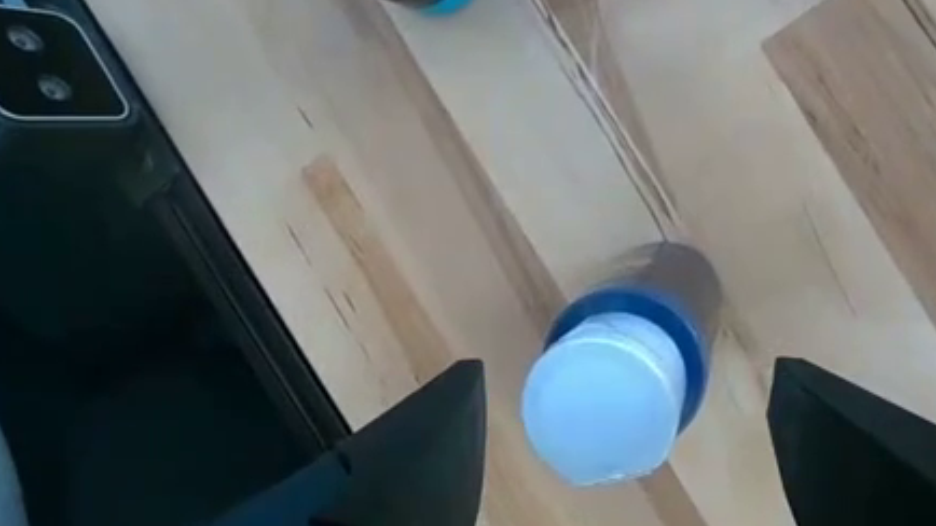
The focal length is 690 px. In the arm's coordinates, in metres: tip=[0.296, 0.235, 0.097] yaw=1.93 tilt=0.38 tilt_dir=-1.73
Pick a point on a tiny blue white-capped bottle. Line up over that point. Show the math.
Tiny blue white-capped bottle: at (620, 389)
Where the gripper would land: (646, 371)
Gap right in the image ≈ -0.004 m
Gap up in the image ≈ -0.003 m
Image right, in the arm's axes = (cos(yaw), sin(yaw)) = (cos(1.93), sin(1.93)) = (-0.352, 0.936)
Image up, in the arm's axes = (-sin(yaw), cos(yaw)) = (-0.936, -0.352)
Move = gap right · image right + gap up · image up = -0.004 · (-0.352, 0.936) + (-0.003) · (-0.936, -0.352) = (0.004, -0.003) m
New position = tip + move = (0.296, 0.235) + (0.004, -0.003) = (0.300, 0.232) m
Distance to move = √(0.004² + (-0.003)²) = 0.005 m
Lined up already (within 0.02 m)? 0.005 < 0.02, so yes
